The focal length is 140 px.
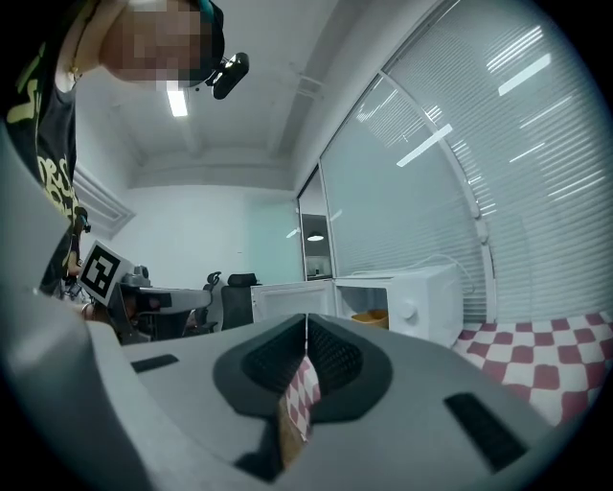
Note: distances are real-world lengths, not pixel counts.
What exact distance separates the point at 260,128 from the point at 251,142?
0.342 metres

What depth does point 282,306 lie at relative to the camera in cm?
55.5

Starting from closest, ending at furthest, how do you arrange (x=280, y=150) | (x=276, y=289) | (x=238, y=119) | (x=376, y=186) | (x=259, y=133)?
(x=276, y=289)
(x=376, y=186)
(x=238, y=119)
(x=259, y=133)
(x=280, y=150)

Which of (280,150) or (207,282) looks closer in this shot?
(207,282)

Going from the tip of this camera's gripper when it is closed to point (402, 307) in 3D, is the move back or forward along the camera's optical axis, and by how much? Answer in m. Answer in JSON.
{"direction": "forward", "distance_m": 0.181}

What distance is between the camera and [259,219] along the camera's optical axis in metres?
2.129

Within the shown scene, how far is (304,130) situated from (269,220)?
1.595m

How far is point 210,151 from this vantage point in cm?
217.6

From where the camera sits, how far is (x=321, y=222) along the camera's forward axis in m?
2.479

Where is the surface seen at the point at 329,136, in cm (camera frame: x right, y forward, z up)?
(23.9, 137.3, 116.2)

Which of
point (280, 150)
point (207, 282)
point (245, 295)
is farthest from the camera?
point (280, 150)

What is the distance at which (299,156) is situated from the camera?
222.6cm

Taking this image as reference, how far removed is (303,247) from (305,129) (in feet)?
6.363

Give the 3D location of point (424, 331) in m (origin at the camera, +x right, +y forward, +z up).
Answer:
(0.253, 0.231, -0.191)

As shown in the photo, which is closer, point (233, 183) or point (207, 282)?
point (207, 282)

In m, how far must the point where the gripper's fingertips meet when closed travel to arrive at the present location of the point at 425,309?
0.300

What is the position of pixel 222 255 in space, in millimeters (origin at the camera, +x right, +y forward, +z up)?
(-1169, 1834, -180)

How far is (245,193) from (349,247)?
1890mm

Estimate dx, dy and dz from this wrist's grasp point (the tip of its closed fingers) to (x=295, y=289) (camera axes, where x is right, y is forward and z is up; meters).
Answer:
(-0.041, 0.473, -0.139)

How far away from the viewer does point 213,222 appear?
1901 millimetres

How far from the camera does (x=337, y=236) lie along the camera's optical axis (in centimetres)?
128.9

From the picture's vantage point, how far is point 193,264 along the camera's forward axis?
1.678m

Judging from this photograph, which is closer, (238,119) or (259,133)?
(238,119)

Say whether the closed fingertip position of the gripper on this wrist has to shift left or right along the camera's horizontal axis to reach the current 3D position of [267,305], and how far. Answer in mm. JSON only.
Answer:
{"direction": "left", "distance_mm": 149}

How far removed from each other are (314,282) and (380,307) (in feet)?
1.311

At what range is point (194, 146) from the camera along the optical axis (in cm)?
191.1

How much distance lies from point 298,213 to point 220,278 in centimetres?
154.1
